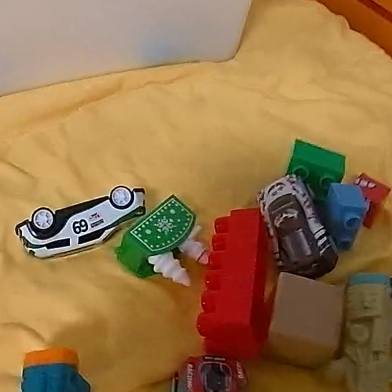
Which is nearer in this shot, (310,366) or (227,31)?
(310,366)

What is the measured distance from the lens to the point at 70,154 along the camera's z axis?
287 mm

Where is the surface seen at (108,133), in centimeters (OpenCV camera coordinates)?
(-5.3, -4.0, 30.5)

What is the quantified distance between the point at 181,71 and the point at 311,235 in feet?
0.604

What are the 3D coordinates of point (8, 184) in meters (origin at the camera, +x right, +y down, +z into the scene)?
(-0.102, -0.010, 0.262)

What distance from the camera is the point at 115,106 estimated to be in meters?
0.322

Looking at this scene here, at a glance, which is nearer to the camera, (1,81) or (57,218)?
(57,218)

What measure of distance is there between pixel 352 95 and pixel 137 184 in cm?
20.3

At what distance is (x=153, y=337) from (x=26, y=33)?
0.221 m

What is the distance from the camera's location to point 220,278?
208 millimetres

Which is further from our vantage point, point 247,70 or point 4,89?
point 247,70

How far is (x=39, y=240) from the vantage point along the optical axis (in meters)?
0.219

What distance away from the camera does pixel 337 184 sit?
0.840 ft

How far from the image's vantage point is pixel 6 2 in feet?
0.931

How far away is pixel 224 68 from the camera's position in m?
0.382

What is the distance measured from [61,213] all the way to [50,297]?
0.039 meters

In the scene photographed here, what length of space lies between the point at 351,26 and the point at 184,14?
233 millimetres

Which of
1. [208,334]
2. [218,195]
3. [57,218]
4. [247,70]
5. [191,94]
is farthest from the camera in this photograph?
[247,70]

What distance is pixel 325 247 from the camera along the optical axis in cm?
23.0

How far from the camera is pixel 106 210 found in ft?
0.757

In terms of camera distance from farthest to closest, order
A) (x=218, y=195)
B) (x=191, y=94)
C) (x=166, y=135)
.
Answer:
(x=191, y=94)
(x=166, y=135)
(x=218, y=195)

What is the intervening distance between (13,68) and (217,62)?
160mm

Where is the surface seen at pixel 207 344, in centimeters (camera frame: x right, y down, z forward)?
(0.5, 6.1, 19.9)
